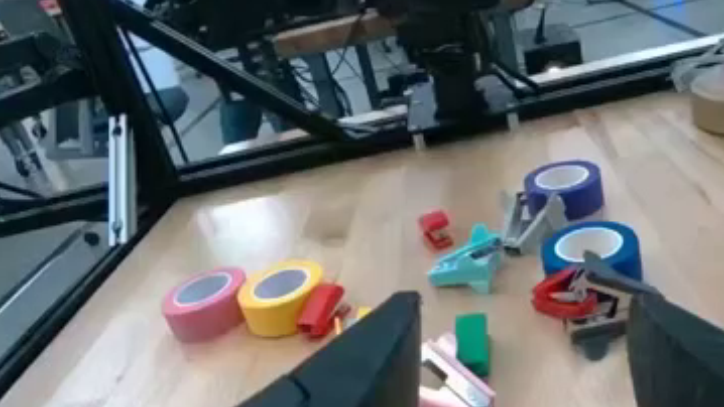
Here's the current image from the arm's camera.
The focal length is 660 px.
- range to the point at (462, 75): 718 millimeters
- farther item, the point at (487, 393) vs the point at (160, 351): the point at (160, 351)
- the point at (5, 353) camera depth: 546 millimeters
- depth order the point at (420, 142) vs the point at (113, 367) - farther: the point at (420, 142)
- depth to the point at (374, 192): 652 millimeters
